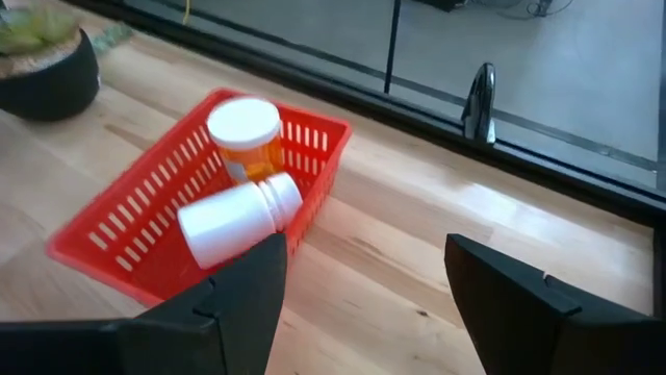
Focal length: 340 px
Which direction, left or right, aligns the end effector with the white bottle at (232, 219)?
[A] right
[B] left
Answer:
[B] left
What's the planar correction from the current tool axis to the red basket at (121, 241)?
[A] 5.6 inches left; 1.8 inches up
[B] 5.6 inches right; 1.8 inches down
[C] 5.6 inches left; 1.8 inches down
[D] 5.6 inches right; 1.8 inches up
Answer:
[C] 5.6 inches left; 1.8 inches down
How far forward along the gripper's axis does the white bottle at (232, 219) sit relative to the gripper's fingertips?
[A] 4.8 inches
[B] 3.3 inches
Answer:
[B] 3.3 inches
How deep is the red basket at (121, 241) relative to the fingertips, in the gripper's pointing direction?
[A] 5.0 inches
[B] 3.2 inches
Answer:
[B] 3.2 inches
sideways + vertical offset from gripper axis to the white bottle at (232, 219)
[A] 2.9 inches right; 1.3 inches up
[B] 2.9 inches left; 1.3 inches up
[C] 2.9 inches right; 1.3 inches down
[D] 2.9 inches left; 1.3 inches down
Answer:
[D] 2.9 inches left; 1.3 inches down
